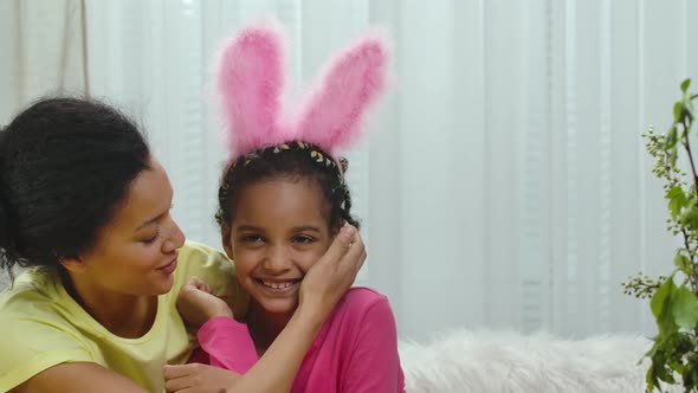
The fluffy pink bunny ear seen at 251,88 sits 5.5 feet from the camera.
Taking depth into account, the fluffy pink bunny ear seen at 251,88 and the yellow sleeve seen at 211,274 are 0.8 feet apart.
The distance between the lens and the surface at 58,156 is 4.9 feet.
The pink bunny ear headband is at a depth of 5.6 feet.
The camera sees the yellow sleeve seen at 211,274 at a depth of 5.7 feet.
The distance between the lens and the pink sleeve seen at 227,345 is 5.3 feet.
